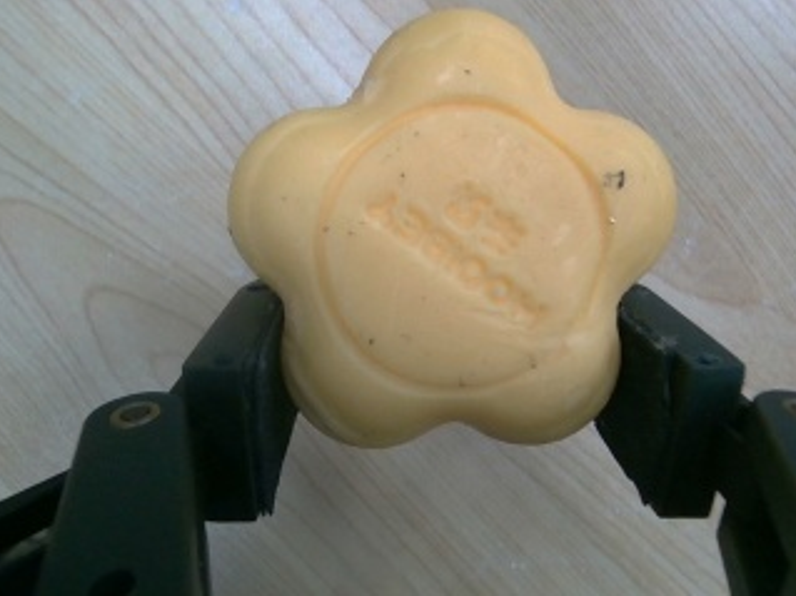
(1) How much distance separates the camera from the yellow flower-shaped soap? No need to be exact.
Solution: 7 centimeters
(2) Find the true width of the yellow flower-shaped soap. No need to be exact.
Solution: 6 centimeters
